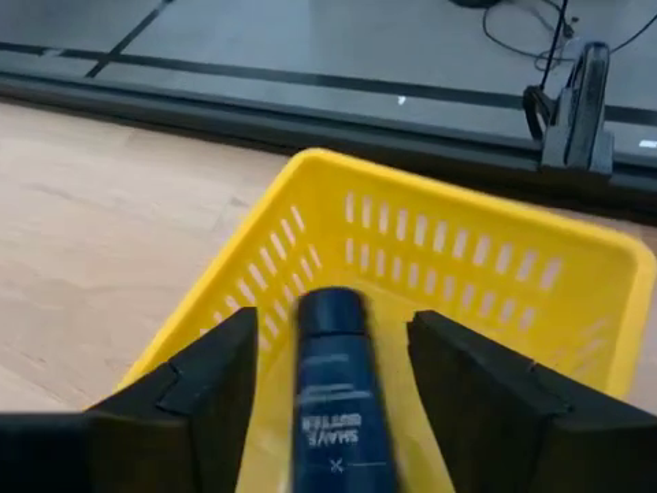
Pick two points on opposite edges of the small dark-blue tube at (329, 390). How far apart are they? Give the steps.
Physical size: about 2.7 cm
Opposite edges: (296, 390), (381, 390)
Apparent size = 381 - 296 = 85 px
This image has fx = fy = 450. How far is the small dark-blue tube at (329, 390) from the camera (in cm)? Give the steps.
Distance from the camera = focal length * physical size / apparent size = 450 * 2.7 / 85 = 14.3 cm
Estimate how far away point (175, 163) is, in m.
0.266
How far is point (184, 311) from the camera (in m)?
0.136
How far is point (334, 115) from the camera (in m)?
0.244
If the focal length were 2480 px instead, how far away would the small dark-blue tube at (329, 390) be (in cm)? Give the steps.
Distance from the camera = focal length * physical size / apparent size = 2480 * 2.7 / 85 = 78.8 cm
